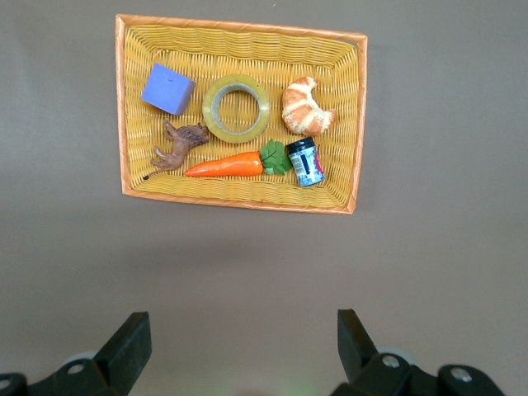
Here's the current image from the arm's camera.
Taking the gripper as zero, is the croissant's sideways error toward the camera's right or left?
right
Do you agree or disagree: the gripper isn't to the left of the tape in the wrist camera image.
agree
